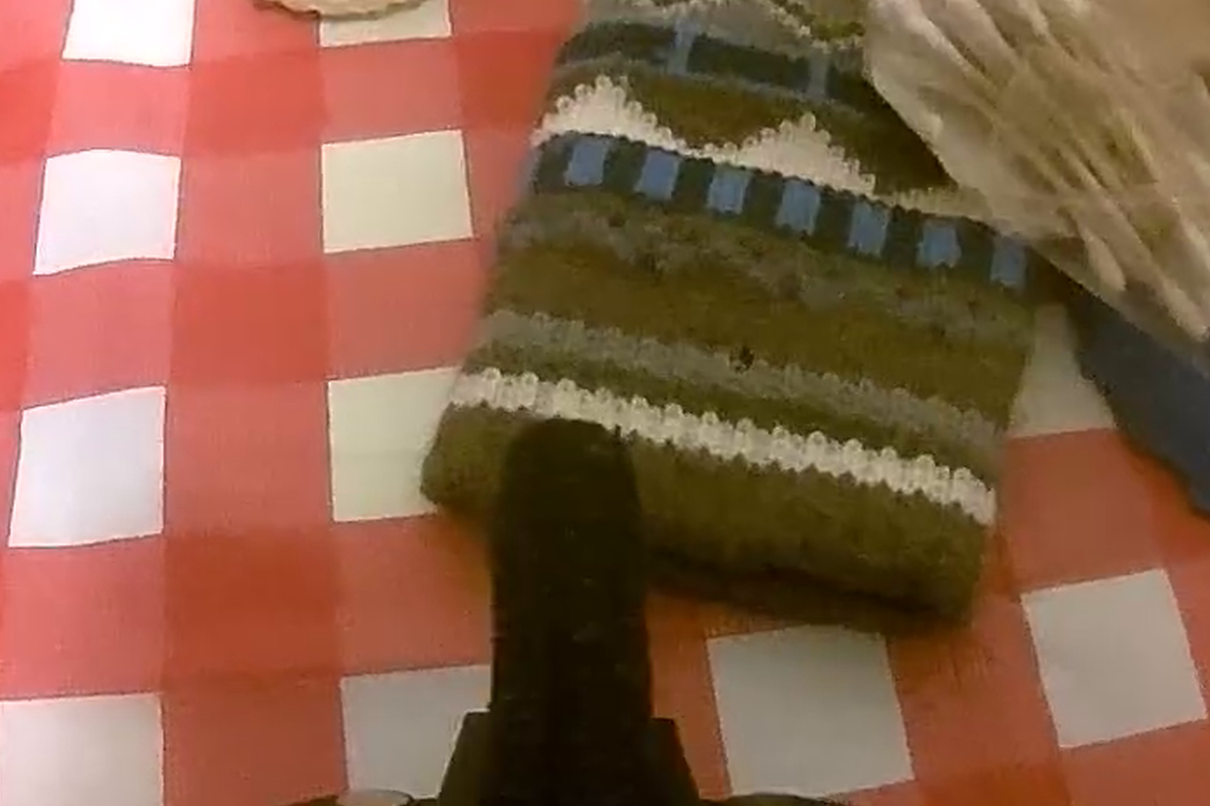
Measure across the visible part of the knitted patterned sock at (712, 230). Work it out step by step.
Physical size ~ 9.0 cm
Endpoints: (523, 175), (1042, 327)
Size in pixels = sqrt((1042 - 523)**2 + (327 - 175)**2) = 541 px
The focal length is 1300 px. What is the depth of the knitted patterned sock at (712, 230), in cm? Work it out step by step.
Distance from the camera = focal length * physical size / size in pixels = 1300 * 9.0 / 541 = 21.6 cm
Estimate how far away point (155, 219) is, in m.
0.231
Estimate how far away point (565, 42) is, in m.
0.235
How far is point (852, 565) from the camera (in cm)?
18.6
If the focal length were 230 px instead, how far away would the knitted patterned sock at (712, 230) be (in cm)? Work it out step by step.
Distance from the camera = focal length * physical size / size in pixels = 230 * 9.0 / 541 = 3.8 cm
